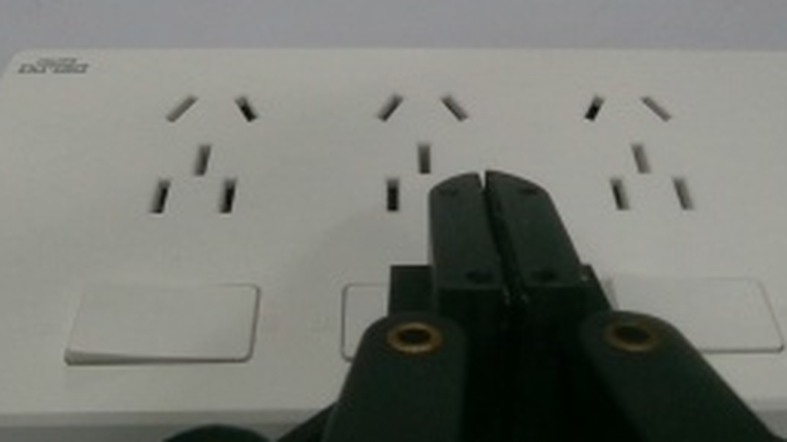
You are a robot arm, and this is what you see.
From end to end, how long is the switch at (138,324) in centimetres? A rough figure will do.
3cm.
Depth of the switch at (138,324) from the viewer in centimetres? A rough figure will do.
11cm.
